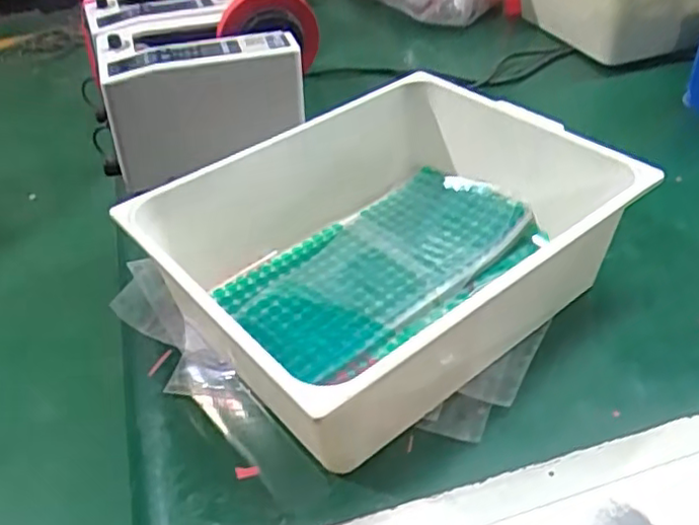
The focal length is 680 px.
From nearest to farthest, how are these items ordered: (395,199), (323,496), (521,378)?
1. (323,496)
2. (521,378)
3. (395,199)

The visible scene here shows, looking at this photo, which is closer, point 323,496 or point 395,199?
point 323,496

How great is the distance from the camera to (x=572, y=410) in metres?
0.52

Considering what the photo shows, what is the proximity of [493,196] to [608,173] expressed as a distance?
14.0cm

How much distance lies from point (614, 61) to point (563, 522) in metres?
0.79

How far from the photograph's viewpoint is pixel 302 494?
1.577 feet

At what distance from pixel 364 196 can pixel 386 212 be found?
32 millimetres

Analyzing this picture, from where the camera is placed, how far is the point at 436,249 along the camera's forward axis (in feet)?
2.11

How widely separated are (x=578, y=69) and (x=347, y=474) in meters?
0.71

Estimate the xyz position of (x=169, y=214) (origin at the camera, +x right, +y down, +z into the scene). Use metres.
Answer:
(-0.155, -0.041, 0.584)

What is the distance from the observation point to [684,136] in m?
0.84

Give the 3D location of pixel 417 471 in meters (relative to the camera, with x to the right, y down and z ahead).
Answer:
(0.049, 0.150, 0.488)

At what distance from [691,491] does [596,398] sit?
0.20 meters

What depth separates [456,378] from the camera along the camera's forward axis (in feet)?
1.70

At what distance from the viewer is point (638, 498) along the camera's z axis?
324mm

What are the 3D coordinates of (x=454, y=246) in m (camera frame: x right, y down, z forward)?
(0.100, -0.015, 0.650)

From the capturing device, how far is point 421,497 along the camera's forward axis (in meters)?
0.47

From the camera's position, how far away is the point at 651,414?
512mm

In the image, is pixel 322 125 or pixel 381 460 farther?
pixel 322 125

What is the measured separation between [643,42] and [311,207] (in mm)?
574

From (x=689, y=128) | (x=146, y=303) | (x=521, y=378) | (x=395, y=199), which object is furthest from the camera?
(x=689, y=128)

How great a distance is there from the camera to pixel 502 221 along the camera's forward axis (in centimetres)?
65.9
